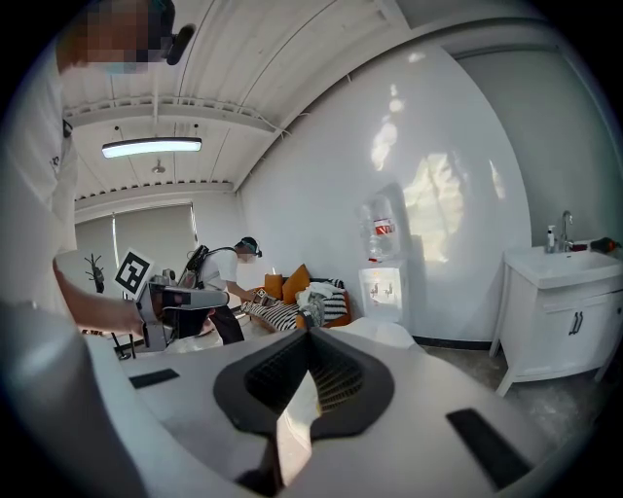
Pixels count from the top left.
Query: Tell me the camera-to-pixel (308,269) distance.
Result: about 1.90 m
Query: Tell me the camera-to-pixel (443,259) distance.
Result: about 0.85 m
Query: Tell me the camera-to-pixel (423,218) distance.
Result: about 0.90 m
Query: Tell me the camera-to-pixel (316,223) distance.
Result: about 1.65 m
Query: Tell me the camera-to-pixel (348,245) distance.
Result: about 1.41 m
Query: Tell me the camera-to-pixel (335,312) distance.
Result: about 1.27 m
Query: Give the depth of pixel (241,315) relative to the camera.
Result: about 2.62 m
